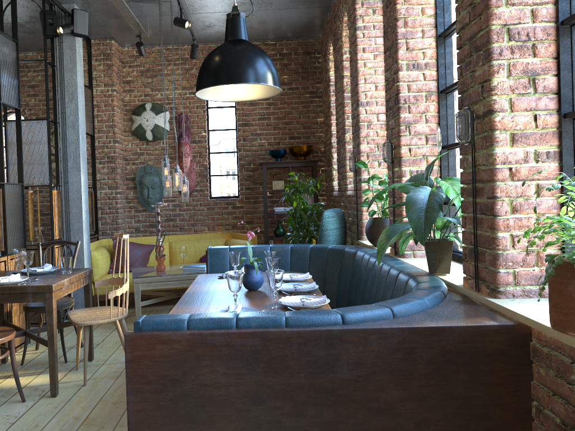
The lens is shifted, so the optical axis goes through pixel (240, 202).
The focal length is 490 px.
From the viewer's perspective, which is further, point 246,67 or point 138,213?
point 138,213

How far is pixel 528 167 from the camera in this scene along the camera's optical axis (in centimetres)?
185

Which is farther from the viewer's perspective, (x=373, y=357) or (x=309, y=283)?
(x=309, y=283)

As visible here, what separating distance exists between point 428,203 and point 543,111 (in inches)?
23.4

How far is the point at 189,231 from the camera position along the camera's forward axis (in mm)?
6691

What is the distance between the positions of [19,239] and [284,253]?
231 cm

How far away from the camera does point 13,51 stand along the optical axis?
14.2 ft

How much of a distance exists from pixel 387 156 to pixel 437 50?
0.70 meters

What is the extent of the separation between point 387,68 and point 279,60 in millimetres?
3499

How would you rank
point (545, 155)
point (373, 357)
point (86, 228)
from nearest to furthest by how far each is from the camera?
point (373, 357), point (545, 155), point (86, 228)

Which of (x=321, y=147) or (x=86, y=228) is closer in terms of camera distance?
(x=86, y=228)

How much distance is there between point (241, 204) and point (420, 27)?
3929mm

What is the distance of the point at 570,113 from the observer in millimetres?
1792

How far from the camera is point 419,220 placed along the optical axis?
2212 millimetres

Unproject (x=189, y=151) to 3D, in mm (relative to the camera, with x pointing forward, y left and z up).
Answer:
(6610, 683, 681)

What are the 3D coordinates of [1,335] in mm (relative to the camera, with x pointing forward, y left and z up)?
(3011, 1453, -807)

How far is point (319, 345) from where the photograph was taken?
1.66 m

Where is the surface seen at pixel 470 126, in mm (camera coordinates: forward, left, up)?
(1985, -921, 306)

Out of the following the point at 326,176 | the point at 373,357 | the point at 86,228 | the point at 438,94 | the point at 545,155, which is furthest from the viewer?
the point at 326,176

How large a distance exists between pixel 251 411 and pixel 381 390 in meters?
0.44

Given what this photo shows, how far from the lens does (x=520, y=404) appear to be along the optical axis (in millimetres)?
1642

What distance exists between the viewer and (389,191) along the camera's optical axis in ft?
10.9

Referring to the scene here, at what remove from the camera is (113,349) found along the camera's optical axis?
413 cm
